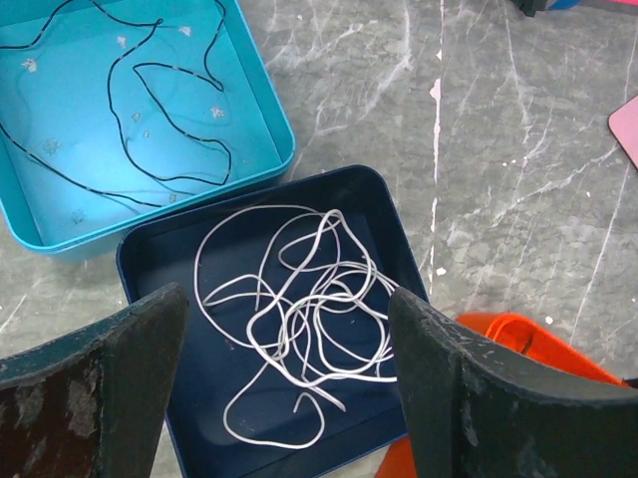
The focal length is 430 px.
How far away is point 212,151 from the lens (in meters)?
0.331

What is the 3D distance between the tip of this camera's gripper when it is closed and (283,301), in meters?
0.182

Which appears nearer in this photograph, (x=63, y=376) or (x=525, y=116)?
(x=63, y=376)

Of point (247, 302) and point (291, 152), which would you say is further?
point (247, 302)

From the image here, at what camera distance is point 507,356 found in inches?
3.47

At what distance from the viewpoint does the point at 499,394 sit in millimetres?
66

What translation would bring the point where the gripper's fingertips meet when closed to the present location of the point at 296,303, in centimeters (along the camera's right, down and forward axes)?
(-0.5, 2.8, 16.4)

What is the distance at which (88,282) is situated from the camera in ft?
0.976

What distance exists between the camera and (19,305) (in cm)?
28.4

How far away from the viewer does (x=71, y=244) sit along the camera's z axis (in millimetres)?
248

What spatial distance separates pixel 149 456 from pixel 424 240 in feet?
0.967

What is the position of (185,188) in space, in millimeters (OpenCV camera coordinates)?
(-101, -38, 322)

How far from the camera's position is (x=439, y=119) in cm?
39.0

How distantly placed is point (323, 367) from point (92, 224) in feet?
0.656

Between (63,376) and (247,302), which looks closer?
(63,376)

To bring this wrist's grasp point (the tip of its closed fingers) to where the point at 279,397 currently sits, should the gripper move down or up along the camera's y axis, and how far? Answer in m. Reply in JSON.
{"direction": "down", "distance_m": 0.099}

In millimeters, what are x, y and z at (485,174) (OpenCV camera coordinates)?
(150, -58, 393)

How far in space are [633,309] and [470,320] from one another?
18.3cm

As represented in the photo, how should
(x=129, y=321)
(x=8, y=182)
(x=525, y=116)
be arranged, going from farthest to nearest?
(x=525, y=116)
(x=8, y=182)
(x=129, y=321)

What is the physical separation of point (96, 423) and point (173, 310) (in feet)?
0.165

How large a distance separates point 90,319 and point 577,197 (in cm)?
43.4

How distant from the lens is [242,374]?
312 millimetres

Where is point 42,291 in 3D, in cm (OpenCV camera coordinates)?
(-19.2, 3.6, 28.9)

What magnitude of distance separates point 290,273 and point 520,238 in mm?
214

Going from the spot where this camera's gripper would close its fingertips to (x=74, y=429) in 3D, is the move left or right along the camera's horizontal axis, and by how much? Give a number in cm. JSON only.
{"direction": "left", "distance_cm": 3.2}

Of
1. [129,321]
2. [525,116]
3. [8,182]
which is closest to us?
[129,321]

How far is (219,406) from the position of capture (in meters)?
0.304
